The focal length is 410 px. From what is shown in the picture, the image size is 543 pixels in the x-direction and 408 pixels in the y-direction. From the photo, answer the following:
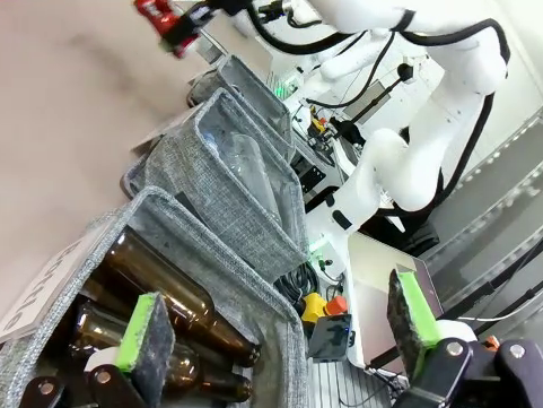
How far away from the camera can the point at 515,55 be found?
3086 mm

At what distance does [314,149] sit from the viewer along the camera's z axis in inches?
82.78

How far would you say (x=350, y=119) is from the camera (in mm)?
2787

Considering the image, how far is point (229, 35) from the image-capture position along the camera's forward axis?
6.984ft

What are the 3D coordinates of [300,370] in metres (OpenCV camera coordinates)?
(0.030, 0.168, 0.390)

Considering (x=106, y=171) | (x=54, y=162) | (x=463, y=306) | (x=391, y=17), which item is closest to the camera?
(x=54, y=162)

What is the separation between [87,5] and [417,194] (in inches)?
32.27

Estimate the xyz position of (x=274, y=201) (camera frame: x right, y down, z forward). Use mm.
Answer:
(6, -4, 698)

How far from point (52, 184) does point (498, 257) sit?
11.256 ft

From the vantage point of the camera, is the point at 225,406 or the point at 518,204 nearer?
the point at 225,406

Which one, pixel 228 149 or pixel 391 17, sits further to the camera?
pixel 228 149

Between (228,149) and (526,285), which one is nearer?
(228,149)

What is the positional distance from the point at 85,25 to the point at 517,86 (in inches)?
148.51

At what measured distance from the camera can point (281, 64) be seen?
3.172 meters

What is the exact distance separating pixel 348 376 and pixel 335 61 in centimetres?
162.9

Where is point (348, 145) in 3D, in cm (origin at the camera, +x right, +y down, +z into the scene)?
(51.2, -38.8, 267.2)

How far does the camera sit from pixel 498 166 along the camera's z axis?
3527 mm

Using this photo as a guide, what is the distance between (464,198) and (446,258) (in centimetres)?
62.3

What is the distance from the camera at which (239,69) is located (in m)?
0.995

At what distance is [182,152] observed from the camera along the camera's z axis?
0.435m

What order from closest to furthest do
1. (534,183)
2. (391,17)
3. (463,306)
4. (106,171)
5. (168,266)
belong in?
(168,266) < (106,171) < (391,17) < (463,306) < (534,183)

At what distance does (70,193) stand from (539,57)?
145.75 inches

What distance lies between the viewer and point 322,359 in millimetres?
675
